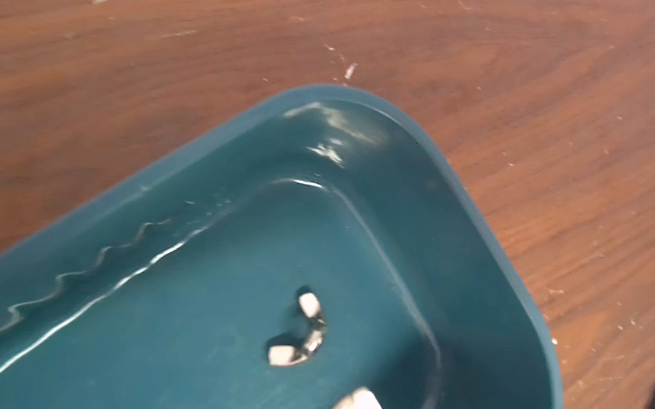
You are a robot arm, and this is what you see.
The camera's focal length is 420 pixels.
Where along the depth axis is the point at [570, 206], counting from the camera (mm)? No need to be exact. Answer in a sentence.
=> That's 280 millimetres.
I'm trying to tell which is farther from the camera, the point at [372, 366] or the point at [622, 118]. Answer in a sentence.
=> My answer is the point at [622, 118].
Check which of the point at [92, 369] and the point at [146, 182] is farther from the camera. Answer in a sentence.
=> The farther one is the point at [92, 369].
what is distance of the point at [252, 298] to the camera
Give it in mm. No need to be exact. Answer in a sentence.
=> It's 188 millimetres away.
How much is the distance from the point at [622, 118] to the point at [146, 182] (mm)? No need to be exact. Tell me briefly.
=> About 336 millimetres apart.
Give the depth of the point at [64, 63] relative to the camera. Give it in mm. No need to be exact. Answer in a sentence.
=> It's about 179 millimetres away.
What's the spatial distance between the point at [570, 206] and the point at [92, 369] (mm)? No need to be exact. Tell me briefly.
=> approx 282 millimetres
